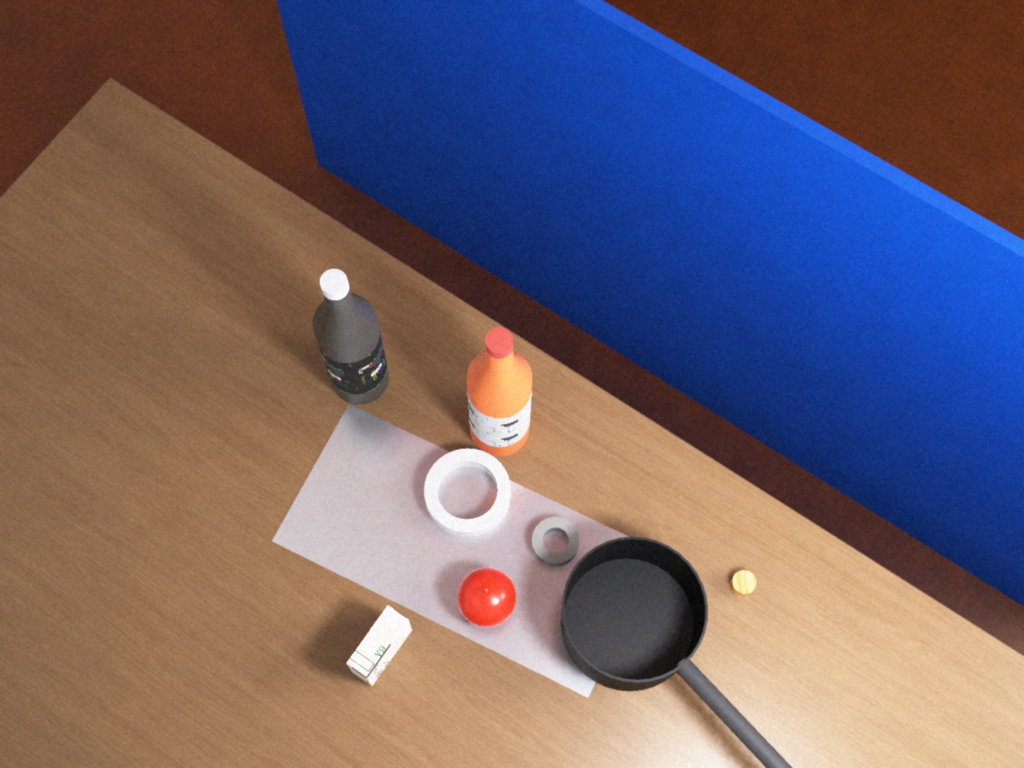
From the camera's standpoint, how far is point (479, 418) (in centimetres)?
163.5

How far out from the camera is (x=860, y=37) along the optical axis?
287.4 cm

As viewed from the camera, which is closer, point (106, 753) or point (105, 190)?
point (106, 753)

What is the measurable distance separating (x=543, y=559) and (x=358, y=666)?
10.35 inches

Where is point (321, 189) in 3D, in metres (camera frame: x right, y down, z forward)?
(-0.381, -0.389, 2.742)

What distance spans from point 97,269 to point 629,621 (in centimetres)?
84.3

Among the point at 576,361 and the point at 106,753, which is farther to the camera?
the point at 576,361

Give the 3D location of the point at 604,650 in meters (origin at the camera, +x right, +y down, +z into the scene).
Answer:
(0.112, 0.323, 1.661)

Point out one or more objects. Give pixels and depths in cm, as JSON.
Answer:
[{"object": "bottle", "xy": [499, 396], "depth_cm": 156.1}]

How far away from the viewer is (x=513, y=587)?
5.396ft

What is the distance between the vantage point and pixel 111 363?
70.46 inches

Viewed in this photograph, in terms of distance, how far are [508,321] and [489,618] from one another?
109.6cm

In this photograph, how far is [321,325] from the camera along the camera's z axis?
158.4 centimetres

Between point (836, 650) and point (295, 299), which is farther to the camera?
point (295, 299)

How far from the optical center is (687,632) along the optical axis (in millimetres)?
1670

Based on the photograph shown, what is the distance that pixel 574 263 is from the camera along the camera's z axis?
2.40m

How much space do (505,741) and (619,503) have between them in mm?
325

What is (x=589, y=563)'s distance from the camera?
1.66 m
